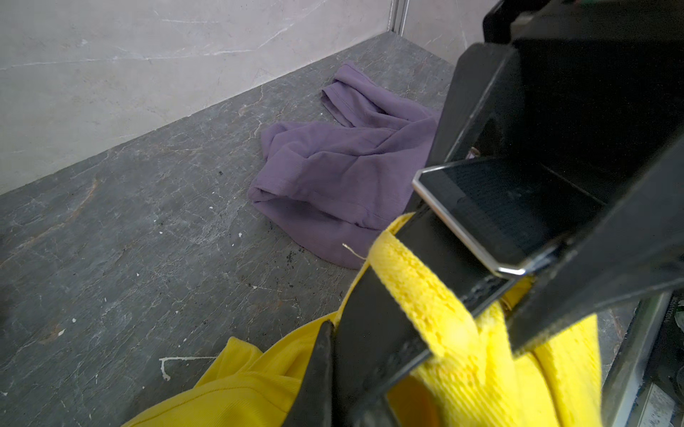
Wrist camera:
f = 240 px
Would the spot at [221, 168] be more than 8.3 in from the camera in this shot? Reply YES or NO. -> YES
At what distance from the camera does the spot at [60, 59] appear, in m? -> ~0.348 m
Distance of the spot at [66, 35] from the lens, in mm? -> ~339 mm
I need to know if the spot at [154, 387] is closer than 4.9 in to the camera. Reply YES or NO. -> NO
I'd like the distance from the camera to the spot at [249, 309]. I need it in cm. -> ~29.4 cm
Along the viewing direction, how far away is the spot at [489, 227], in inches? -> ~2.5 in
